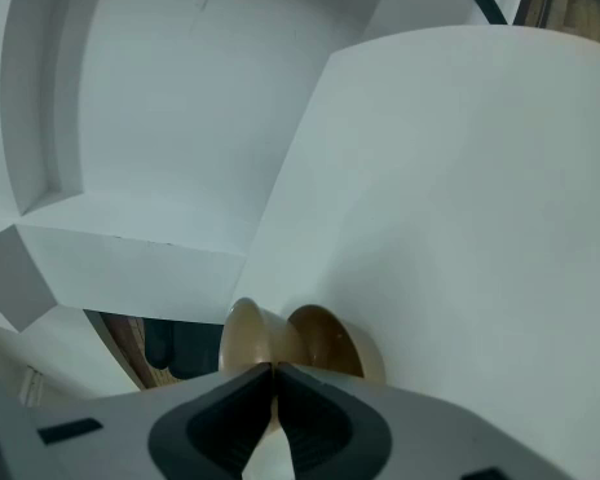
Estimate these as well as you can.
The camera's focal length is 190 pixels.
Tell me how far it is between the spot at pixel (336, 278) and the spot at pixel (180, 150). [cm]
46.7
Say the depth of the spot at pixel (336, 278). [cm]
20.4
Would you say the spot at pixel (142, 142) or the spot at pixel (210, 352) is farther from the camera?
spot at pixel (210, 352)
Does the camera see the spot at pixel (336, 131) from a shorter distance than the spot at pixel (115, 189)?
Yes
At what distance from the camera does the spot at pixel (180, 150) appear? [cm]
41.0
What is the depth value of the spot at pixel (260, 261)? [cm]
41.9
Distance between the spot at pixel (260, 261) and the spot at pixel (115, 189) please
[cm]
45.7
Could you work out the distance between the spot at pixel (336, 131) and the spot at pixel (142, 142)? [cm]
45.6
